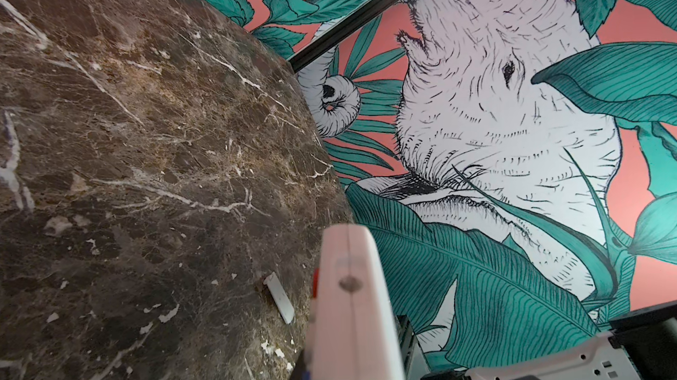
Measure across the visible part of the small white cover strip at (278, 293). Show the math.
Real size: about 6.3 cm
Edge pixels: (269, 275), (292, 321)
Size in the image = sqrt((292 - 269)^2 + (321 - 275)^2) = 51 px
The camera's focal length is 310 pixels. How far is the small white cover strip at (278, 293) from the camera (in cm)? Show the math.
Depth = focal length * real size / size in the image = 310 * 6.3 / 51 = 38.3 cm
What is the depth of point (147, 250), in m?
0.27
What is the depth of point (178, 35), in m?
0.44
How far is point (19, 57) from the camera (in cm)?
24.1
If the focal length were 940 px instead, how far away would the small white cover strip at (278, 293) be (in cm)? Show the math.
Depth = focal length * real size / size in the image = 940 * 6.3 / 51 = 116.1 cm
